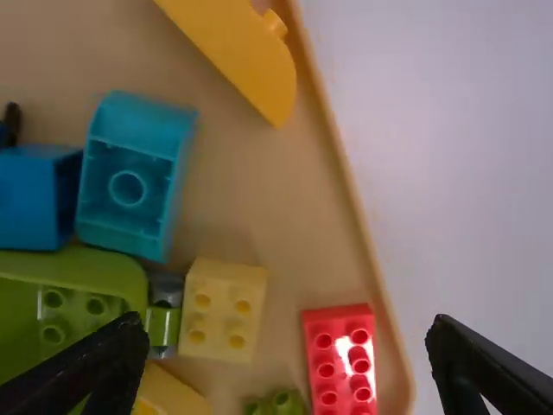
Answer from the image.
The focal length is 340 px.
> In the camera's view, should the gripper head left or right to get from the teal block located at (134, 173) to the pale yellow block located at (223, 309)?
right
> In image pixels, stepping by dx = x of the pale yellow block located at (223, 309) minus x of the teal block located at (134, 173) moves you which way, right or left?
right
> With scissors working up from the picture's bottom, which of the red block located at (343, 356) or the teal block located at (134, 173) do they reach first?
the red block
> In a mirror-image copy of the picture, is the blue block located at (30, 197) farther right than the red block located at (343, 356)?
yes
